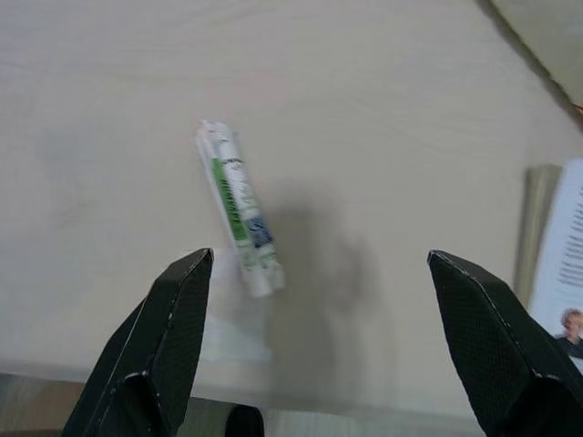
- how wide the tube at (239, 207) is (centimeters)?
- 2.8 cm
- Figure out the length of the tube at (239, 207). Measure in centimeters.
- 14.6 cm
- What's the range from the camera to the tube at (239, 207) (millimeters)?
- 269 mm
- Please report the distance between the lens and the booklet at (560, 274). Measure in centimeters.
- 25.2 cm
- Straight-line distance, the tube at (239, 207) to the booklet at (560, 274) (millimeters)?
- 229 mm
